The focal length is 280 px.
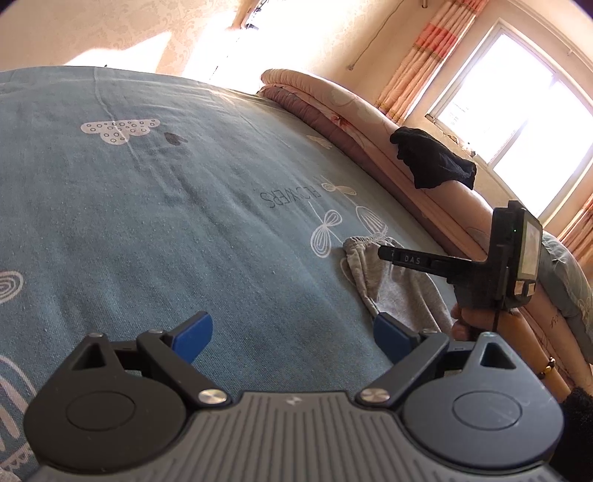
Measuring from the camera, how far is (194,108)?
1.582 ft

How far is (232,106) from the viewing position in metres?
0.608

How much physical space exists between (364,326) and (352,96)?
780mm

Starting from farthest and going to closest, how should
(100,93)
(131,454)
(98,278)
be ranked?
(100,93), (98,278), (131,454)

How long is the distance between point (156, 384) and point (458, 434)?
74 millimetres

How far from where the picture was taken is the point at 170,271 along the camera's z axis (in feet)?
0.710

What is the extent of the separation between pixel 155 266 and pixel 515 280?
307 millimetres

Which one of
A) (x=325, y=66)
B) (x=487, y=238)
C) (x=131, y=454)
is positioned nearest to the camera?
(x=131, y=454)

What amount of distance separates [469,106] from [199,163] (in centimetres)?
248.1

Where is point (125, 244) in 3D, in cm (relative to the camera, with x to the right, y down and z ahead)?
(-14.5, -0.6, 20.7)

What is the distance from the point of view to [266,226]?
1.092 ft

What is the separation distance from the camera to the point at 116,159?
0.269 meters

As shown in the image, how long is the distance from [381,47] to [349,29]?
50.9 centimetres

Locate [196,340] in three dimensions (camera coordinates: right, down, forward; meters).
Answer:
(-0.045, 0.042, 0.117)

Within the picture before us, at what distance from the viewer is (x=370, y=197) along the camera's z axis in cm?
65.2

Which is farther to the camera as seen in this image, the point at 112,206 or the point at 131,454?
the point at 112,206

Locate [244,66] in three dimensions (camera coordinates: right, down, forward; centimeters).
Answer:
(-27.8, -103.4, 129.1)

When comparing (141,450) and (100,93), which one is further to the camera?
(100,93)

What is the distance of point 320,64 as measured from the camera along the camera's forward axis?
168.1cm

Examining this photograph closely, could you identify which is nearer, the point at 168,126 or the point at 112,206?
the point at 112,206

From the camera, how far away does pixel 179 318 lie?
0.193 m

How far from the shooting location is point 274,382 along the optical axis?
0.199 meters

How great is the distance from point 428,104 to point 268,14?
155.5 cm
